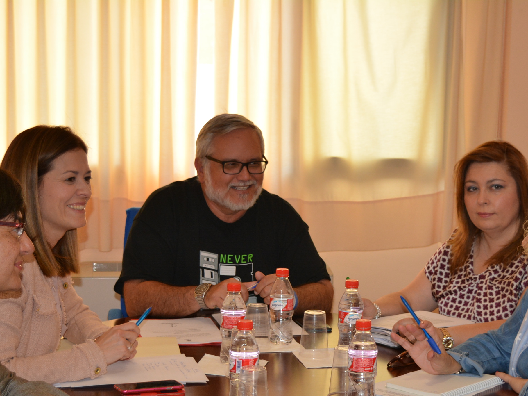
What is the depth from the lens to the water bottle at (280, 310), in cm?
321.2
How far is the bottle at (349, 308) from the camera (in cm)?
305.5
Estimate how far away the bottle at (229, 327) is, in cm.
297.4
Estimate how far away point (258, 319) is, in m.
3.100
